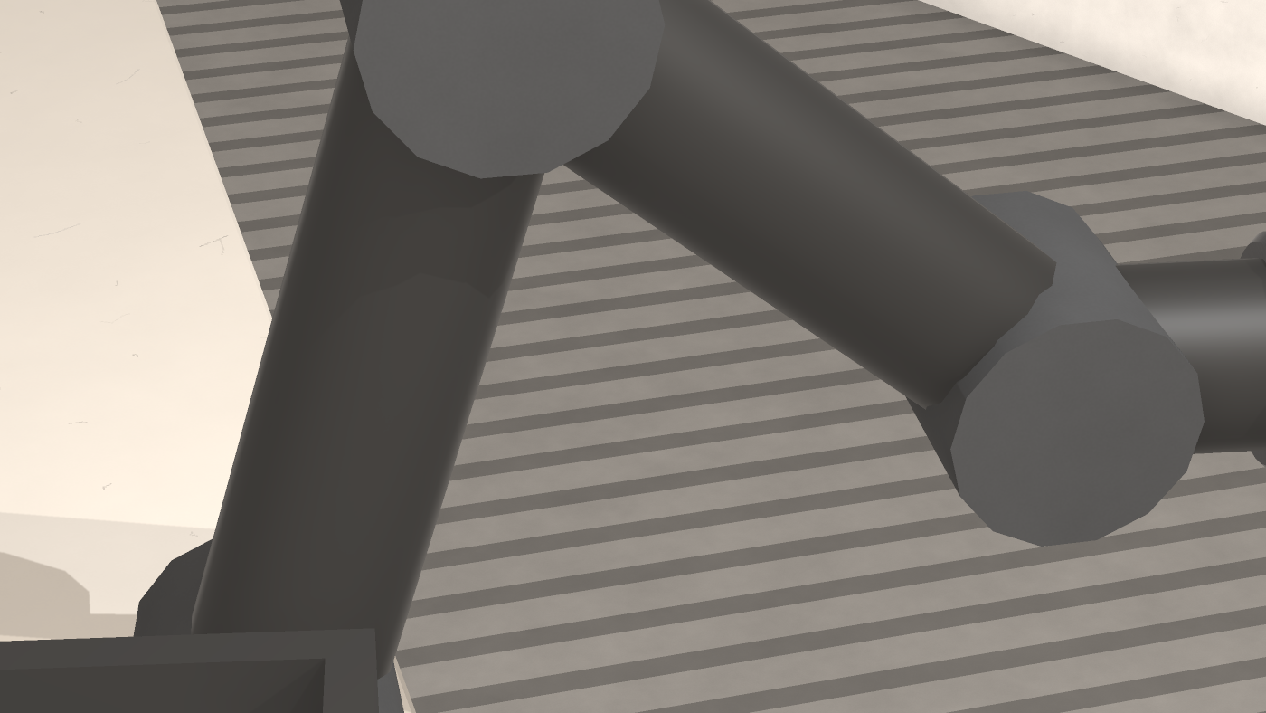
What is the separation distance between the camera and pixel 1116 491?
841 mm

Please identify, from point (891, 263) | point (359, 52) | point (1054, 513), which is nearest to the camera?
point (359, 52)

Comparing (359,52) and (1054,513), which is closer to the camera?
(359,52)

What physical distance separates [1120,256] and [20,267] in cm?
149.7

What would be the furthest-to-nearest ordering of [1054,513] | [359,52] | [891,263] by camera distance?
1. [1054,513]
2. [891,263]
3. [359,52]

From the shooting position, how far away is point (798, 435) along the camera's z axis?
230.9 centimetres

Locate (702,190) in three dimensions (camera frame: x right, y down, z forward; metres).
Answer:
(0.018, -0.044, 0.756)

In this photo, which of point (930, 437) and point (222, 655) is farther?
point (930, 437)

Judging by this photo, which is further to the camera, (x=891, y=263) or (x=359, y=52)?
(x=891, y=263)

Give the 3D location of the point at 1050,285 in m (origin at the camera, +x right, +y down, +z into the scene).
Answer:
(0.121, -0.021, 0.827)

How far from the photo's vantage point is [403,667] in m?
2.031

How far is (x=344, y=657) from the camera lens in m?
0.727

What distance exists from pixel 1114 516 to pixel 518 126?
24.2 cm

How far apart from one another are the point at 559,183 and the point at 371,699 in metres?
2.011

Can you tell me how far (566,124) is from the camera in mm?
712

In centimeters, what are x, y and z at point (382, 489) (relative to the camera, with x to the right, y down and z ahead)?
(-6.8, 3.6, 77.0)

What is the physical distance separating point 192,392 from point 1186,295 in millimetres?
482

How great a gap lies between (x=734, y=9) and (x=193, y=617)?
7.597 ft

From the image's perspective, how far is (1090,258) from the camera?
850 millimetres

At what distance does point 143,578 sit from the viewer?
3.470 ft

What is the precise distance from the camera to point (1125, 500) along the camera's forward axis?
0.843 meters

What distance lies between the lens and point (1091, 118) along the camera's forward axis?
2839 millimetres

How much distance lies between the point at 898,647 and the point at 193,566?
1263mm
